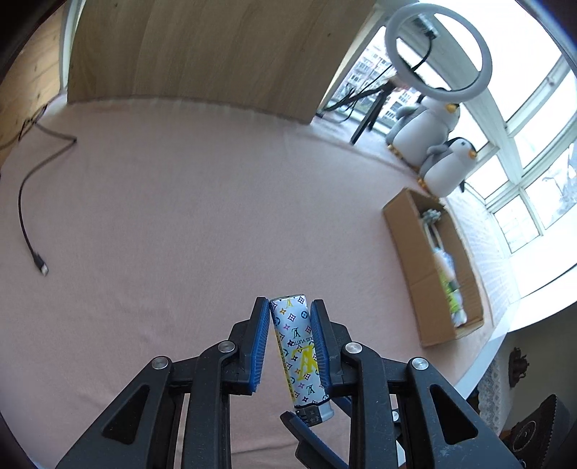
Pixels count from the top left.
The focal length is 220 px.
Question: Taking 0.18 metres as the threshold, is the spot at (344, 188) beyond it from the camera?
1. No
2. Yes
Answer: 2. Yes

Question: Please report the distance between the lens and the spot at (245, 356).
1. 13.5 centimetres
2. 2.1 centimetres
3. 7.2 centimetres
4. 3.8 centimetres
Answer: 3. 7.2 centimetres

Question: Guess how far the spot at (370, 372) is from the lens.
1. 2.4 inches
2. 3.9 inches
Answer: 1. 2.4 inches

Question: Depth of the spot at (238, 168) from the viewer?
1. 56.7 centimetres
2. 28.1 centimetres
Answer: 2. 28.1 centimetres

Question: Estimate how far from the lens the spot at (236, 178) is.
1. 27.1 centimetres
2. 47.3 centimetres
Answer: 1. 27.1 centimetres

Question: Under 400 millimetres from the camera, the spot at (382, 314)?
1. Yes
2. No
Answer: 1. Yes

